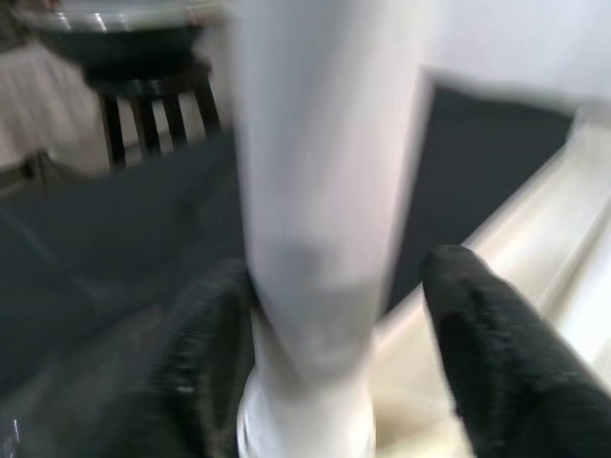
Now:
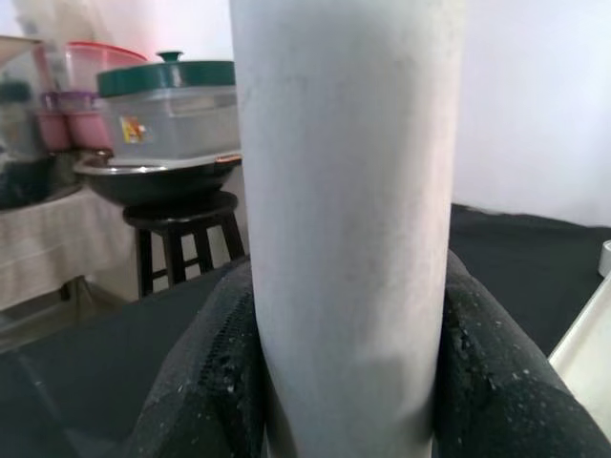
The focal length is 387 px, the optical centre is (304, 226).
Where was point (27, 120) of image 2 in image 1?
out of view
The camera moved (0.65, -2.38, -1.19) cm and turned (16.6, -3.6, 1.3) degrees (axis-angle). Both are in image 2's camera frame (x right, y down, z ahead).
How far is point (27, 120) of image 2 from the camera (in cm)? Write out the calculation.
Same point in image 1: out of view, so can't triangulate
Depth by eye: about 79.0 cm
